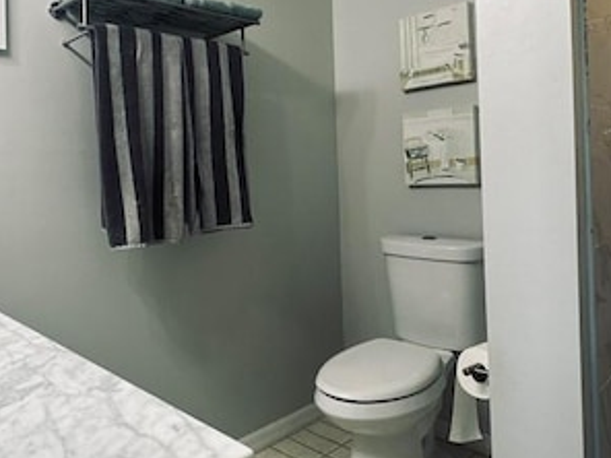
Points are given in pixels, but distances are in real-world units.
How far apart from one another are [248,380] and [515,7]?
1.59 m

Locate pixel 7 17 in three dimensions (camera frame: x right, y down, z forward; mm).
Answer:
(-852, -603, 1314)

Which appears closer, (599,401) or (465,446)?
(599,401)

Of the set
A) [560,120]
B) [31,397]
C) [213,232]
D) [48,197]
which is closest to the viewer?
[31,397]

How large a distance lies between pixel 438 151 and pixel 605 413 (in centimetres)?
108

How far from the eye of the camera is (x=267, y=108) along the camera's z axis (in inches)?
81.1

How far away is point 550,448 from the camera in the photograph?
1.15 m

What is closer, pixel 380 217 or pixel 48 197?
pixel 48 197

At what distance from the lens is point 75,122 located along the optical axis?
1499 millimetres

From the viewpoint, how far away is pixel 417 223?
2.17 m

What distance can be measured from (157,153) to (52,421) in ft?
3.76

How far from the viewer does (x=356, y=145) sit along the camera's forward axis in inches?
91.4

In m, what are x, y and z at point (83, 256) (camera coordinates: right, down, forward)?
(-0.70, 0.08, 1.56)

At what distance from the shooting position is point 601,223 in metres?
1.18

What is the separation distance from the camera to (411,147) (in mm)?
2130

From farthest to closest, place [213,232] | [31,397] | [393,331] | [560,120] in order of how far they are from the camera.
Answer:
[393,331]
[213,232]
[560,120]
[31,397]

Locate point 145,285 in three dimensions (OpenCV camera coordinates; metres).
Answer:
(-0.55, 0.18, 1.72)

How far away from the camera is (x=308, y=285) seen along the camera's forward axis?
90.9 inches

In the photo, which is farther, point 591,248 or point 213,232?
point 213,232

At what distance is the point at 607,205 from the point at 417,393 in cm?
76

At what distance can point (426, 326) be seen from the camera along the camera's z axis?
196cm

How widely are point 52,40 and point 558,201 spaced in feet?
4.56

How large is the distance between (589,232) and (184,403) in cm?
139
